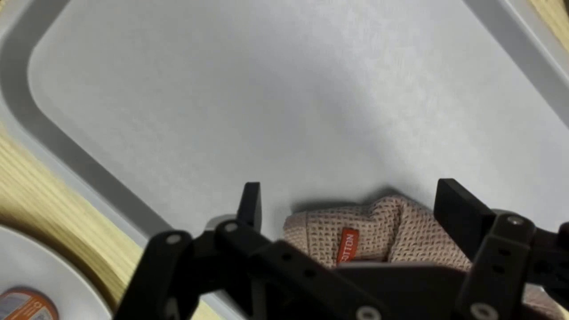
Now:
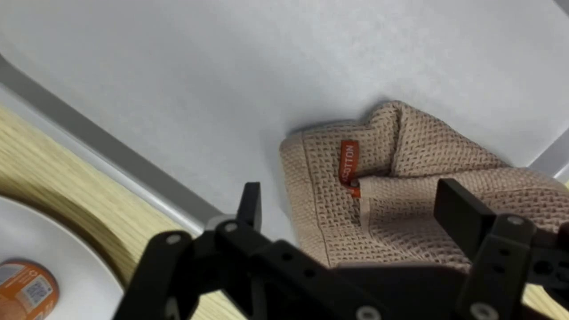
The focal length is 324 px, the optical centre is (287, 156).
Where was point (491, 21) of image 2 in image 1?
[500, 131]
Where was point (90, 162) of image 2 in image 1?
[105, 214]
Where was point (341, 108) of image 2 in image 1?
[346, 191]
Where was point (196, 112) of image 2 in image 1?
[210, 178]
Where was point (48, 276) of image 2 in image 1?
[52, 308]
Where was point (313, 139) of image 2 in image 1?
[316, 224]
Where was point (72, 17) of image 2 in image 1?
[106, 80]
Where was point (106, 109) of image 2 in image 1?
[126, 164]
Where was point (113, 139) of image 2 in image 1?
[129, 192]
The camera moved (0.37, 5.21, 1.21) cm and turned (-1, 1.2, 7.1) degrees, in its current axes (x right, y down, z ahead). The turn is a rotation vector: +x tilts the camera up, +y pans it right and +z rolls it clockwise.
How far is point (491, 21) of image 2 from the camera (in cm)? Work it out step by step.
Match in image 1: (500, 131)
Lens distortion: small
With the camera's turn undone = (500, 131) rotated by (1, -1.2, -7.1) degrees = (486, 100)
Parallax in y = 100 − 21 = 79 px
Pixels from centre = 100 − 156 = -56 px
Depth = (focal length × move down − pixels from centre × move ahead) ÷ parallax = (324 × 5.21 − (-56) × 1.21) ÷ 79 = (1688.04 − (-67.76)) ÷ 79 = 1755.8 ÷ 79 = 22.2 cm
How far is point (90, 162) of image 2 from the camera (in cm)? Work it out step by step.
Match in image 1: (105, 214)
Lens distortion: small
With the camera's turn undone = (105, 214) rotated by (1, -1.2, -7.1) degrees = (105, 231)
Parallax in y = 231 − 162 = 69 px
Pixels from centre = 231 − 156 = 75 px
Depth = (focal length × move down − pixels from centre × move ahead) ÷ parallax = (324 × 5.21 − 75 × 1.21) ÷ 69 = (1688.04 − 90.75) ÷ 69 = 1597.29 ÷ 69 = 23.1 cm
